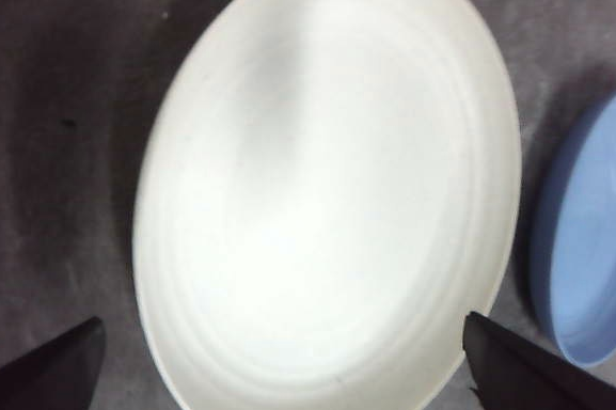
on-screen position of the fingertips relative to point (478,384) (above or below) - Above.
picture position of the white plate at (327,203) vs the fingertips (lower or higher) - Higher.
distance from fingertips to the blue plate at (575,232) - 30.7cm.
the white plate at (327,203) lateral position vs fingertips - 1.7cm right.
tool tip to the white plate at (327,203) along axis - 9.8cm.
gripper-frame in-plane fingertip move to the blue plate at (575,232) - 20.6cm right, then 6.5cm down.
